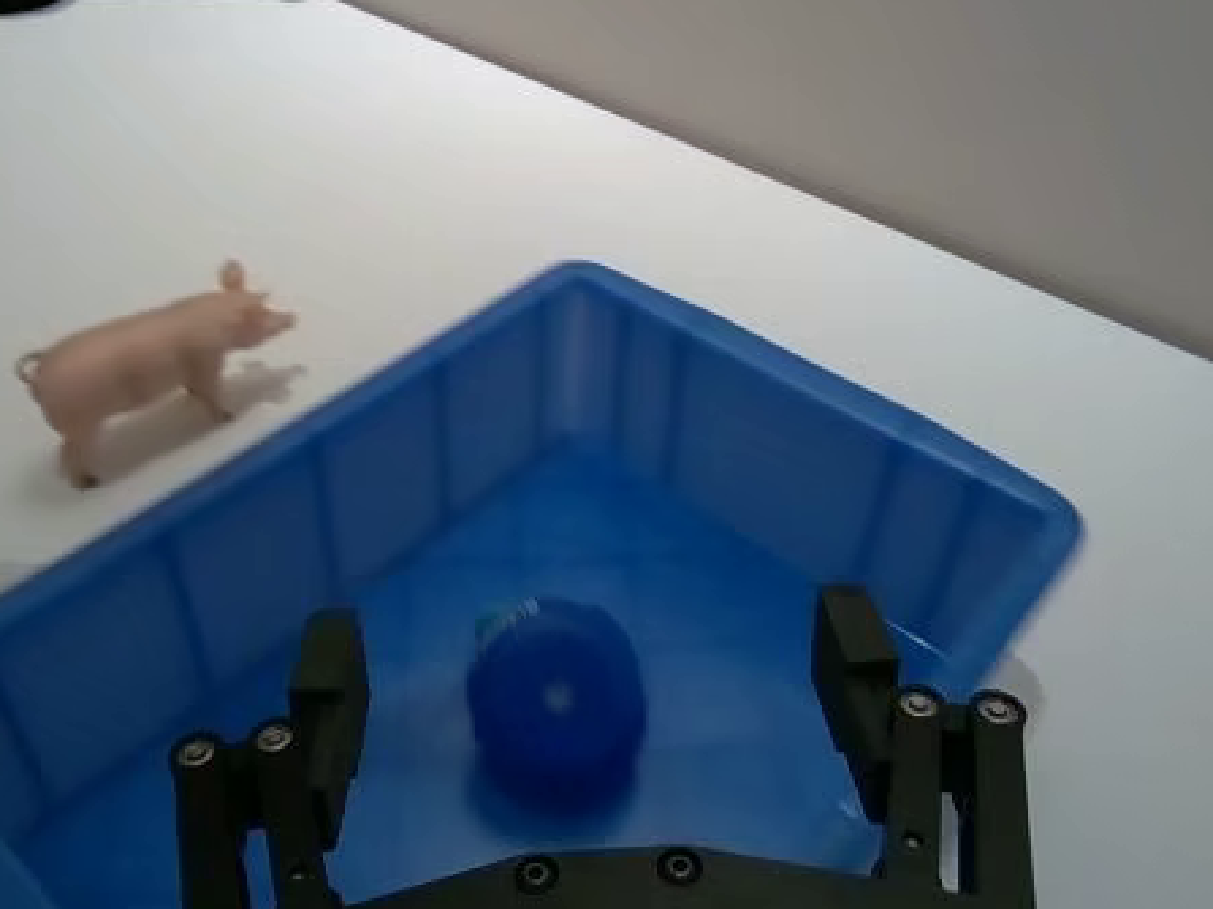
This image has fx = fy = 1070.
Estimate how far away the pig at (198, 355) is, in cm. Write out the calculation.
Actual size ≈ 9.2 cm
Edge pixels: (51, 425), (289, 313)
Apparent size = √((289 − 51)² + (425 − 313)²) = 263 px
Depth = focal length × actual size ÷ apparent size = 1070 × 9.2 ÷ 263 = 37.4 cm
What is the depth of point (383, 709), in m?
0.30
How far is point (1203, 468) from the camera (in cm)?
39.7
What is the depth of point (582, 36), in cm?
61.7
